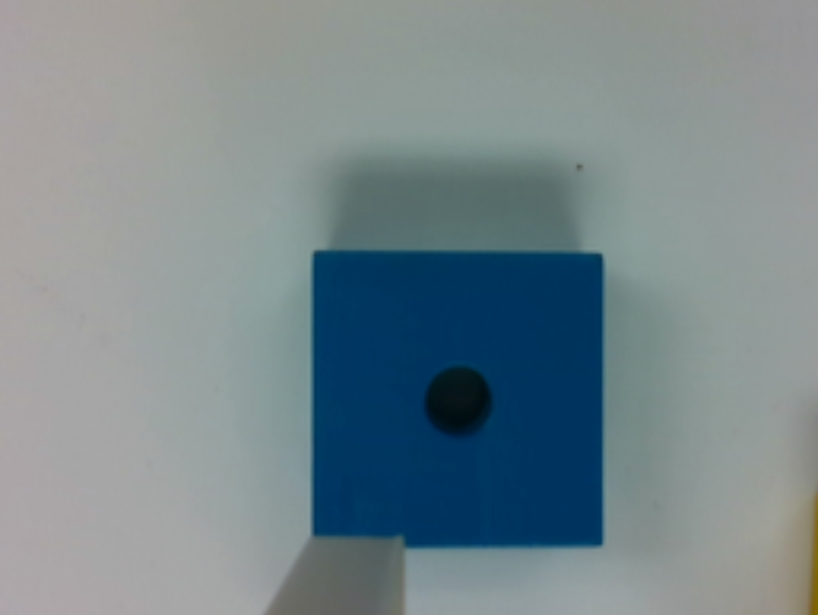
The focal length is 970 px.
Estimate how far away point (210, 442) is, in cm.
24.8
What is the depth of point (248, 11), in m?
0.25
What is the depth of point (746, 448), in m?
0.25
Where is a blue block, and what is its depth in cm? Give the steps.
Position in the image: (512, 480)
Endpoints: (458, 255), (458, 543)
Size in pixels = 543 − 255 = 288 px
Physical size ≈ 6.5 cm
Depth = focal length × physical size ÷ size in pixels = 970 × 6.5 ÷ 288 = 21.9 cm
